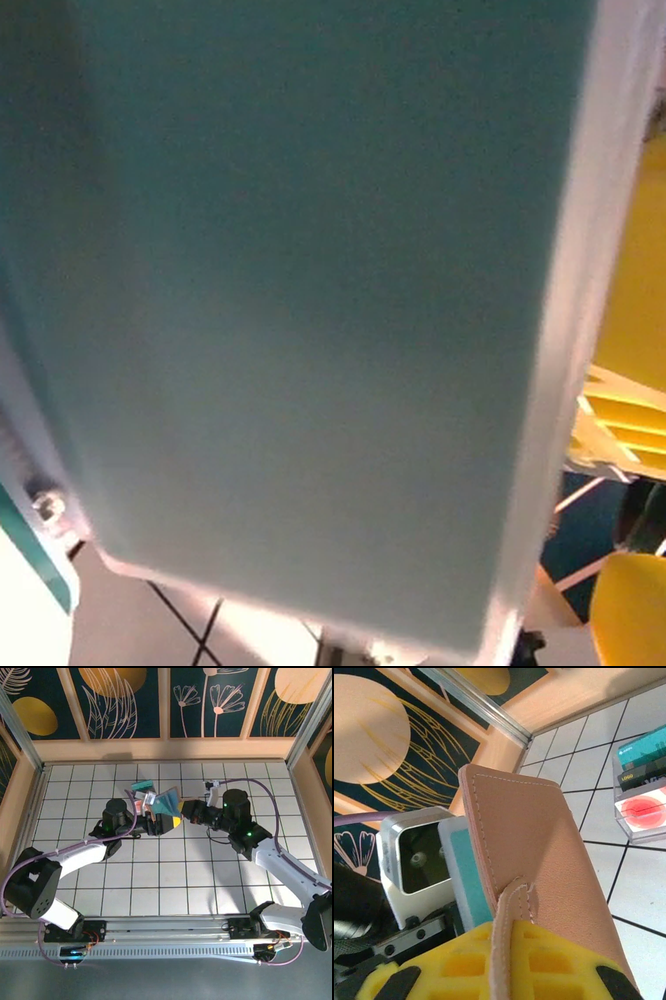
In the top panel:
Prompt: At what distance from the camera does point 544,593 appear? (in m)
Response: 0.765

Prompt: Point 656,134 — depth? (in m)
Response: 0.116

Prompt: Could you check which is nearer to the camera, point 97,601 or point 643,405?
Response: point 643,405

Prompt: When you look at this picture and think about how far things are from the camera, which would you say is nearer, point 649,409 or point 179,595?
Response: point 649,409

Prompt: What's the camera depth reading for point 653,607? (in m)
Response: 0.087

